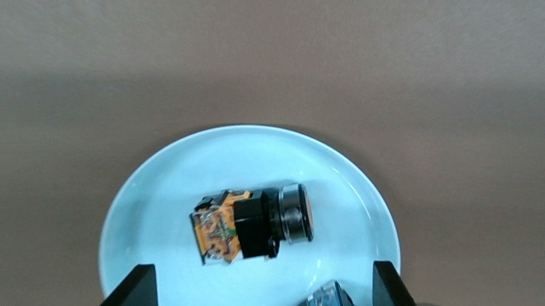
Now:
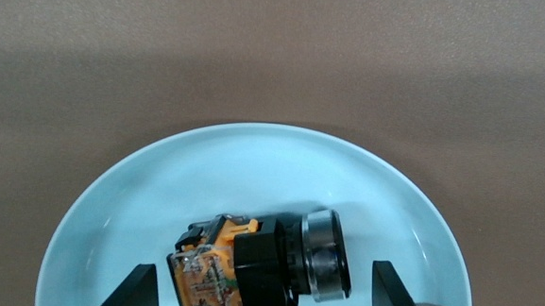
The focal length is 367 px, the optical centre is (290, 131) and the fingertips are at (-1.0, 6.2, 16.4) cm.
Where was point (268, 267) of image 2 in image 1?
[257, 221]
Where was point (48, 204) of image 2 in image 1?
[105, 185]
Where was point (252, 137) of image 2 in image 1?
[246, 135]
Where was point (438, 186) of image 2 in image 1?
[377, 168]
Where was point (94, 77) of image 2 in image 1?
[136, 96]
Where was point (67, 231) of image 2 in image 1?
[120, 203]
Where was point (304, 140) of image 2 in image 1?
[283, 137]
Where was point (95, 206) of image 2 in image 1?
[139, 185]
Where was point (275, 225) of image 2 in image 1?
[261, 194]
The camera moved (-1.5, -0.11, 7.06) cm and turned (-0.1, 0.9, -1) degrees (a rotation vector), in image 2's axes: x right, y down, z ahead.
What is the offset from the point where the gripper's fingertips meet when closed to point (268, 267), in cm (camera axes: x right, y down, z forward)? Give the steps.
In image 1: (257, 221)
Lens distortion: small
Without the rotation = (257, 221) rotated by (0.1, -0.9, 1) degrees = (250, 220)
Shift in y = 220 - 267 = -47 px
Pixels from centre = 220 - 131 = 89 px
Depth = (focal length * move down - pixels from centre * move ahead) / shift = (367 * (-0.11) - 89 * 7.06) / (-47) = (-40.37 - 628.34) / (-47) = -668.71 / (-47) = 14.2 cm
Right of the camera = (x - centre x) * depth / focal length = (268 - 290) * 14.2 / 367 = -0.9 cm
Down from the camera = (y - centre y) * depth / focal length = (267 - 131) * 14.2 / 367 = 5.3 cm
Offset = (right, down, depth) - fingertips = (-0.9, 5.3, 14.2) - (-1.0, 6.2, 16.4) = (0.1, -0.9, -2.2) cm
Would the fingertips close on that exact spot? maybe
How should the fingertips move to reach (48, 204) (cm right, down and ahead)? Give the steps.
In image 1: (105, 185)
Lens distortion: small
Without the rotation = (105, 185) rotated by (0.1, -0.9, 1) degrees = (97, 181)
Shift in x = 97 - 48 = 49 px
Pixels from centre = 97 - 290 = -193 px
Depth = (focal length * move right - pixels from centre * move ahead) / shift = (367 * (-1.5) - (-193) * 7.06) / 49 = (-550.5 - (-1362.58)) / 49 = 812.08 / 49 = 16.6 cm
Right of the camera = (x - centre x) * depth / focal length = (48 - 290) * 16.6 / 367 = -10.9 cm
Down from the camera = (y - centre y) * depth / focal length = (204 - 131) * 16.6 / 367 = 3.3 cm
Offset = (right, down, depth) - fingertips = (-10.9, 3.3, 16.6) - (-1.0, 6.2, 16.4) = (-9.9, -2.9, 0.2) cm
Would the fingertips close on that exact spot? no
